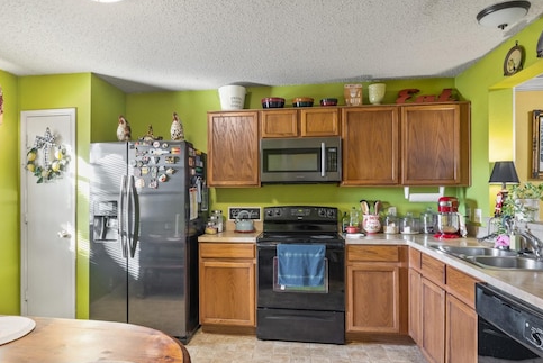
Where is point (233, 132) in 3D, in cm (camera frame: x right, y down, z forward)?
(-39, -48, 343)

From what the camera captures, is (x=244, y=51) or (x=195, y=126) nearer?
(x=244, y=51)

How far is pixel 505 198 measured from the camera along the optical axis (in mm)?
2783

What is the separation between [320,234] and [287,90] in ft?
5.05

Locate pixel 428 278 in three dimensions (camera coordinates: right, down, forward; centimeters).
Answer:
(110, 69, 251)

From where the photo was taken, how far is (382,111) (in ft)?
11.1

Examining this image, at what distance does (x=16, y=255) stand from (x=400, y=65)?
3960mm

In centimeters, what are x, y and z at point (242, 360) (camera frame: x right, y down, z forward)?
(-23, 140, 261)

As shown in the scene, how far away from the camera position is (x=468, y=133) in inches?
131

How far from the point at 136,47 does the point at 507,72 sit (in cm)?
277

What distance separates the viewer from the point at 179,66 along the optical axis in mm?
3059

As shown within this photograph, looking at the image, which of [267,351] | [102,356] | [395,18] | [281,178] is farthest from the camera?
[281,178]

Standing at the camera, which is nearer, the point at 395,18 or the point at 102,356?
the point at 102,356

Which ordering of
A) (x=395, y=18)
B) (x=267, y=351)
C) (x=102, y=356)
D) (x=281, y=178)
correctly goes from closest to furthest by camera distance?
(x=102, y=356) → (x=395, y=18) → (x=267, y=351) → (x=281, y=178)

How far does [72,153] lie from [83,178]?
26cm

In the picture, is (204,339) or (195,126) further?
(195,126)

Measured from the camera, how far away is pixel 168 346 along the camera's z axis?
1.03 metres

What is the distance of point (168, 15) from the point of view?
2194mm

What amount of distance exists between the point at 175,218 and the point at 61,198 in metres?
1.17

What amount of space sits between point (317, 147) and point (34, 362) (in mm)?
2815

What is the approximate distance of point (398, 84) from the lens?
364cm

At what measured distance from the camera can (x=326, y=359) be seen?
2.67 m

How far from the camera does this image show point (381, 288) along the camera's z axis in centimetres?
297
